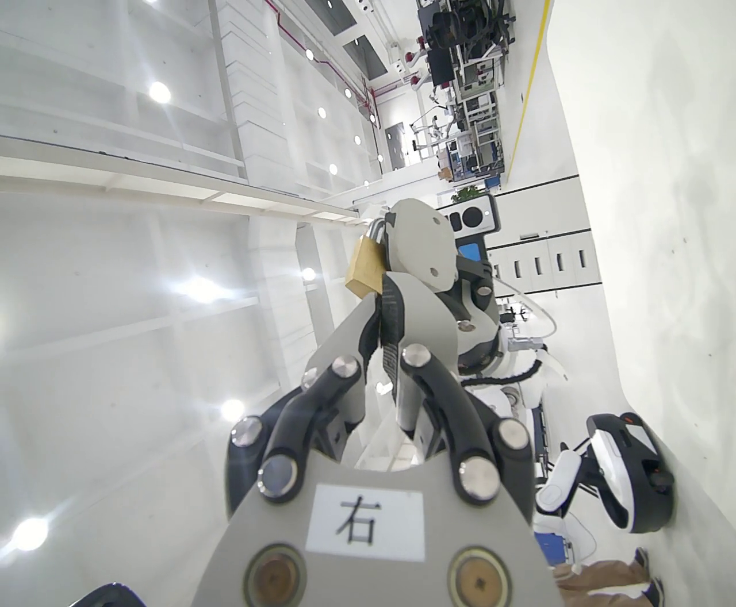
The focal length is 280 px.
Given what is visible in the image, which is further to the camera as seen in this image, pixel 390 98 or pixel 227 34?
pixel 390 98

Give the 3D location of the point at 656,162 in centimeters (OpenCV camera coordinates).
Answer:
(25.7, -11.6, 23.7)

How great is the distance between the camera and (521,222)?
6.119ft

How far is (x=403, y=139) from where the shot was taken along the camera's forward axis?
19.983 ft

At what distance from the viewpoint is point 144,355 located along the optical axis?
85.83 inches

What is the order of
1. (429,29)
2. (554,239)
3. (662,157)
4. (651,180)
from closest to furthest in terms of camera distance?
(662,157), (651,180), (554,239), (429,29)

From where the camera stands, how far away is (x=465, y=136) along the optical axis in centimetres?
496.9

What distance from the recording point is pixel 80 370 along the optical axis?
5.987ft

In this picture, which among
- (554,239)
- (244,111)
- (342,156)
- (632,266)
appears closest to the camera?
(632,266)

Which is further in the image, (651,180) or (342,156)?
(342,156)

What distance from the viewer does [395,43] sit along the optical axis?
522.5cm

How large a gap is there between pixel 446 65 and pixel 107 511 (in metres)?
5.58

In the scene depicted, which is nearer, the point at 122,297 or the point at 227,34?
the point at 122,297

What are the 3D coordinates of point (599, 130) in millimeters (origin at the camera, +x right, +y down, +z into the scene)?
(277, -197, 328)

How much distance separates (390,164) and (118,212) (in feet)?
17.82

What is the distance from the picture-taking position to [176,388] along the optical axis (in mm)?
2342

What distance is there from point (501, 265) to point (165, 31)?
4367mm

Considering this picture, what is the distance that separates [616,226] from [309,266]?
13.309 feet

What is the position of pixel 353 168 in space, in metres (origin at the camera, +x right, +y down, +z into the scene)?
(-0.432, -2.473, 5.575)

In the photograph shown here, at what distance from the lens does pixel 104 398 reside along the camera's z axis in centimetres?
191.5

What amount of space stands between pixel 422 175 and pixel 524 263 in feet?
12.74

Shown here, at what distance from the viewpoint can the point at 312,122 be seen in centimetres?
459.0

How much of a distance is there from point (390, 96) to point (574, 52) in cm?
696.0
